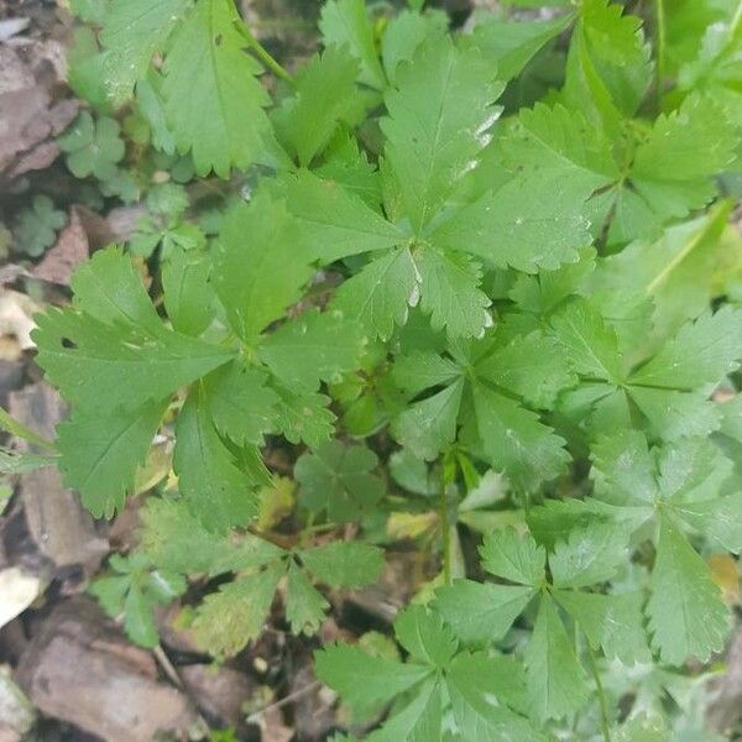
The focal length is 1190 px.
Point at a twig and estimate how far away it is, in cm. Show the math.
Position in the image: (286, 699)
Edges: (247, 719), (320, 683)
Apparent size = sqrt((320 - 247)^2 + (719 - 683)^2) = 81 px
Physical size: about 2.3 cm
Depth = focal length * physical size / apparent size = 1190 * 2.3 / 81 = 33.8 cm
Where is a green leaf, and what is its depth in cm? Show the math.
Position in the image: (118, 361)
Edges: (38, 351), (226, 361)
Apparent size = sqrt((226 - 38)^2 + (361 - 351)^2) = 188 px
Physical size: about 4.1 cm
Depth = focal length * physical size / apparent size = 1190 * 4.1 / 188 = 26.0 cm
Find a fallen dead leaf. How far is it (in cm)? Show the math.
Position in the image: (64, 252)
Edges: (50, 281), (82, 221)
Apparent size = sqrt((82 - 50)^2 + (281 - 221)^2) = 68 px
Physical size: about 1.9 cm
Depth = focal length * physical size / apparent size = 1190 * 1.9 / 68 = 33.2 cm
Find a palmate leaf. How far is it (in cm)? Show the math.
Position in the image: (672, 511)
Edges: (637, 432), (701, 657)
Apparent size = sqrt((701 - 637)^2 + (657 - 432)^2) = 234 px
Physical size: about 5.7 cm
Depth = focal length * physical size / apparent size = 1190 * 5.7 / 234 = 29.0 cm
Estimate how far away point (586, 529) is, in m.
0.29
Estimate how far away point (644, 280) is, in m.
0.33
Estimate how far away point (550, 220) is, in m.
0.27
